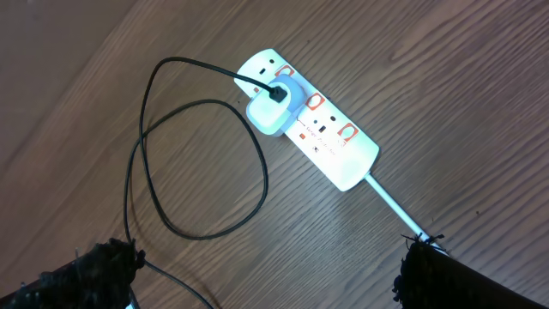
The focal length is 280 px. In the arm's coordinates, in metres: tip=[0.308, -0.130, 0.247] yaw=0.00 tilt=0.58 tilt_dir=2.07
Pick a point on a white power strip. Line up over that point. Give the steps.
White power strip: pixel (321, 130)
Where the gripper would land: (335, 197)
Offset right in the image ≈ -0.013 m
Offset up in the image ≈ 0.078 m
Image right, in the arm's axes = (cos(yaw), sin(yaw)) = (cos(0.00), sin(0.00)) = (1.000, 0.000)
Image up, in the arm's axes = (-sin(yaw), cos(yaw)) = (0.000, 1.000)
Move = offset right · image right + offset up · image up = -0.013 · (1.000, 0.000) + 0.078 · (0.000, 1.000) = (-0.013, 0.078) m
Target = tip + move = (0.308, -0.130) + (-0.013, 0.078) = (0.295, -0.052) m
Distance to move = √((-0.013)² + 0.078²) = 0.079 m
Already lined up (within 0.02 m)? 0.079 ≥ 0.02, so no
